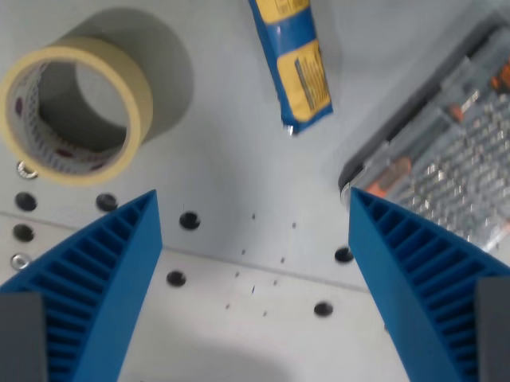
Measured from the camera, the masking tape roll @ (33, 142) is 34.7 centimetres away.
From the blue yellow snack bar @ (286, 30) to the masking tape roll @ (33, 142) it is 19.5 centimetres.
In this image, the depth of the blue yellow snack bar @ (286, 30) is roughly 32.1 centimetres.
